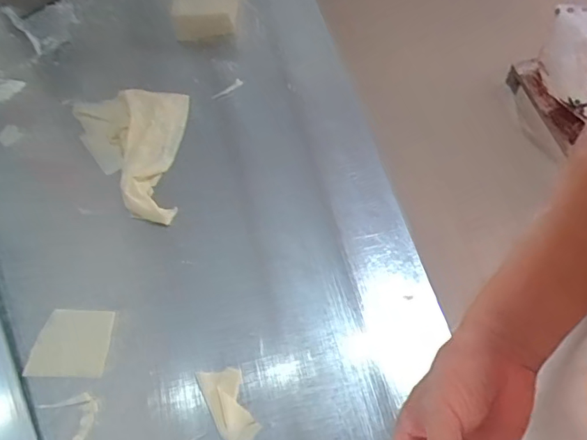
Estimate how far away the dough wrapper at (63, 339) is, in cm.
59.0
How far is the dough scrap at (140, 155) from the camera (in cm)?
69.8
